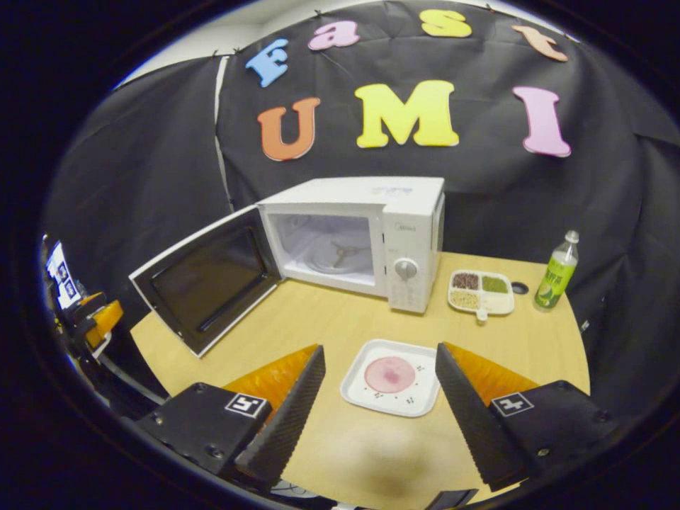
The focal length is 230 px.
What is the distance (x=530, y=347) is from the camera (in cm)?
31.1

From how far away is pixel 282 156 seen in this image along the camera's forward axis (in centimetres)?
85.6

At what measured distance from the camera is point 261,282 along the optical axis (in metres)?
0.612

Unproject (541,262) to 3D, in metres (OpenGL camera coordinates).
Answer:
(0.758, -0.008, -0.643)

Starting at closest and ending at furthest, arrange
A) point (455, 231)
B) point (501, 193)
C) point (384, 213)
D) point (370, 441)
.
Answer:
point (370, 441) → point (384, 213) → point (501, 193) → point (455, 231)

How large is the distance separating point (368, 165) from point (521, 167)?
53.9 centimetres

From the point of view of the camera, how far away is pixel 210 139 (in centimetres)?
79.8

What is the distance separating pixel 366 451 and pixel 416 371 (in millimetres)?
181

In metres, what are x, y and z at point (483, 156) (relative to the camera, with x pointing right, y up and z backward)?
(0.447, 0.380, -0.594)

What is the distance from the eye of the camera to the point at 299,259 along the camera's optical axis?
2.257ft

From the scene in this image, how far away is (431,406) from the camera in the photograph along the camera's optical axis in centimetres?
26.0

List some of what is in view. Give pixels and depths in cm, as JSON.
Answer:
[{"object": "wooden table", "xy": [342, 326], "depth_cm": 47.8}]

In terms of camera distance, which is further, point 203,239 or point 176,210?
point 176,210

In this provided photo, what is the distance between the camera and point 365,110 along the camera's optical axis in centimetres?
69.2

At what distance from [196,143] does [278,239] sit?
756 millimetres

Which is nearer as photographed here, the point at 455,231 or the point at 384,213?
the point at 384,213

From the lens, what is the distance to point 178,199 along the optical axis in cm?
86.1

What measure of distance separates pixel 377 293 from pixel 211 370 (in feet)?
1.445
